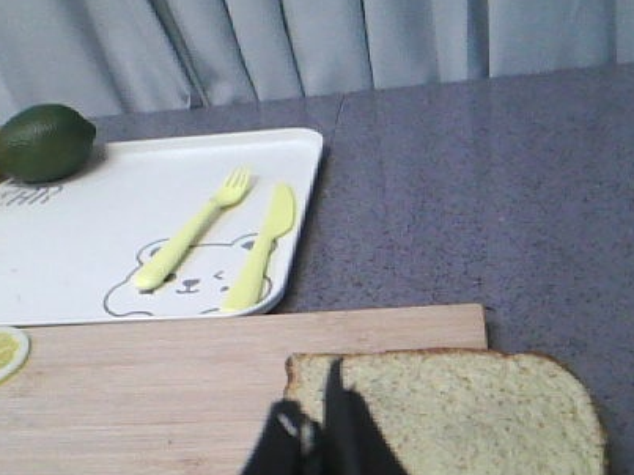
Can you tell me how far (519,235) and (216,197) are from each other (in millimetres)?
234

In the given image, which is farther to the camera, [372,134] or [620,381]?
[372,134]

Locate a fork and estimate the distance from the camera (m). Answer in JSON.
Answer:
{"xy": [192, 231], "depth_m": 0.567}

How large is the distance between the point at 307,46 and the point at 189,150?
158mm

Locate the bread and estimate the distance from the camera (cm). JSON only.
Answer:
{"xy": [475, 434], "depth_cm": 34.2}

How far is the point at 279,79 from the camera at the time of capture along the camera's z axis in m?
0.774

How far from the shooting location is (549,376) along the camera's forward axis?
1.189 feet

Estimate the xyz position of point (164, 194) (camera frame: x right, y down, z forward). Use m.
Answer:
(-0.127, -0.036, 0.641)

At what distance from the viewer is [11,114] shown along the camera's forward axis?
838 mm

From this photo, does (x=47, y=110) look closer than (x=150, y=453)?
No

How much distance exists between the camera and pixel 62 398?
42.6 centimetres

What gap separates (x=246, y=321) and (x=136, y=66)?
1.412 feet

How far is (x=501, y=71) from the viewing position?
29.37 inches

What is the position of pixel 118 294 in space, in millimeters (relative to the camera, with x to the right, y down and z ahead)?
(-135, 39, 526)

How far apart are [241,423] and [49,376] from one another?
0.128 metres

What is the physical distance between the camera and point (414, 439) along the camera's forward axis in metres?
0.347

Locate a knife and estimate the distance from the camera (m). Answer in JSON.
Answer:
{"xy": [263, 244], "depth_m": 0.545}

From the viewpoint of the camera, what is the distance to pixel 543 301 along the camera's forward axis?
458 millimetres

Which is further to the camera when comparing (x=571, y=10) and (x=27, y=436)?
(x=571, y=10)

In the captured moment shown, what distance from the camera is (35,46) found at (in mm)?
787
